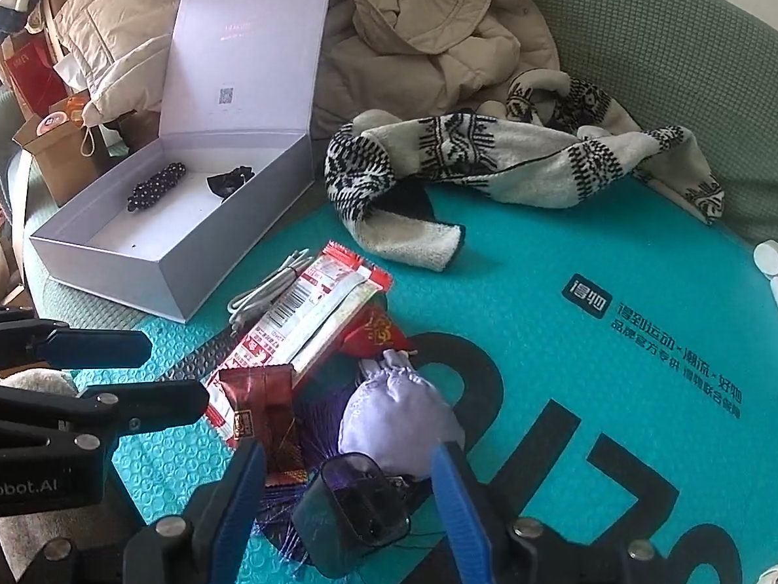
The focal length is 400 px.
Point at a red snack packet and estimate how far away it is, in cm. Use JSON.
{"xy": [257, 392], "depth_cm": 21.8}
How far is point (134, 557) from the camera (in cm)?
6.4
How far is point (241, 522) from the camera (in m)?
0.09
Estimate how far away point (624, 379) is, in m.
0.23
